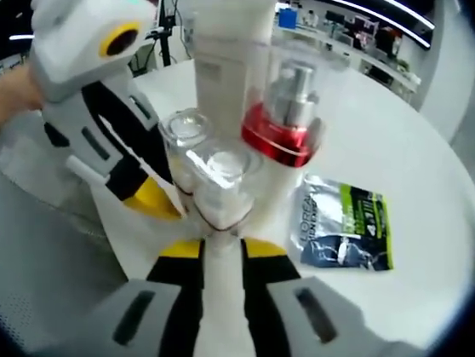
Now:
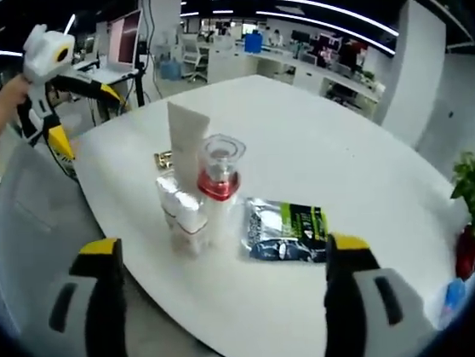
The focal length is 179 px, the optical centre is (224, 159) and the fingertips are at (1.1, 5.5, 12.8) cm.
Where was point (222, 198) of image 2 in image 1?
[294, 162]
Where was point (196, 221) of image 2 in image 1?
[230, 208]
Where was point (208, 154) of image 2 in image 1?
[275, 62]
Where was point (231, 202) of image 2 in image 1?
[302, 172]
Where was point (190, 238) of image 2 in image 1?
[216, 237]
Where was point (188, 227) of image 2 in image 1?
[215, 218]
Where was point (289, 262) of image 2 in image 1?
[347, 270]
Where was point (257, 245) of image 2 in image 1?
[310, 243]
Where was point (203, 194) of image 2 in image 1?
[252, 152]
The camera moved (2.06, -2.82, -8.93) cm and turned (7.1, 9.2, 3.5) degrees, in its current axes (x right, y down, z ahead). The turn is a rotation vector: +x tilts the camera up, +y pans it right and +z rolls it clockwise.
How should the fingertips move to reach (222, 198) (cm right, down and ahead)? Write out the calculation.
Same point in image 1: (294, 162)
Lens distortion: small
Corrected for the turn = (294, 162) rotated by (-7.1, -9.2, -3.5) degrees = (264, 180)
Disparity in x = 264 − 222 = 42 px
Pixels from centre = 264 − 224 = 40 px
Depth = (focal length × move right − pixels from centre × move ahead) ÷ disparity = (179 × 2.06 − 40 × (-8.93)) ÷ 42 = (368.74 − (-357.2)) ÷ 42 = 725.94 ÷ 42 = 17.3 cm
Right of the camera ≈ -0.1 cm
Down from the camera ≈ 3.9 cm
From the fingertips = (right, down, depth) − fingertips = (-0.1, 3.9, 17.3) − (1.1, 5.5, 12.8) = (-1.2, -1.6, 4.5) cm
Would closing now pinch that exact spot? no
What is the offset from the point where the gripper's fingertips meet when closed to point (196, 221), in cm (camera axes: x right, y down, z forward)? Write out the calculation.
Same point in image 1: (230, 208)
Lens distortion: too large to triangulate
Estimated depth ≈ 17.4 cm
Right of the camera ≈ -2.8 cm
Down from the camera ≈ 6.3 cm
From the fingertips = (right, down, depth) − fingertips = (-2.8, 6.3, 17.4) − (1.1, 5.5, 12.8) = (-3.9, 0.8, 4.6) cm
Would closing now pinch that exact spot? no
